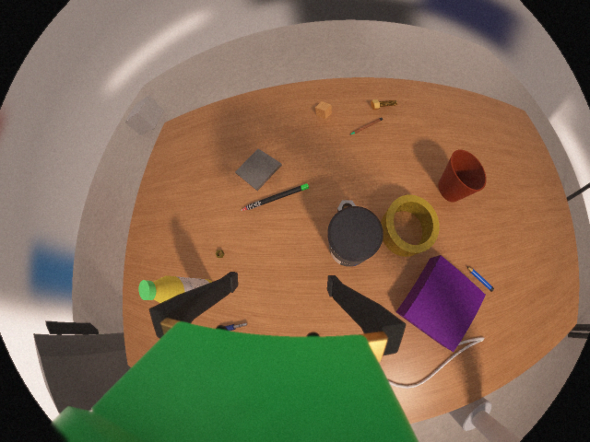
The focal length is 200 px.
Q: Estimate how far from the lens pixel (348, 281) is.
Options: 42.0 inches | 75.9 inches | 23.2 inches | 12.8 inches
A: 12.8 inches
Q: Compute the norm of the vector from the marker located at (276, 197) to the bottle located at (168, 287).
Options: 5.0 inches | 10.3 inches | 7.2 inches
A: 10.3 inches
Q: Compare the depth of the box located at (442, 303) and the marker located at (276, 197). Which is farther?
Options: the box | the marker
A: the marker
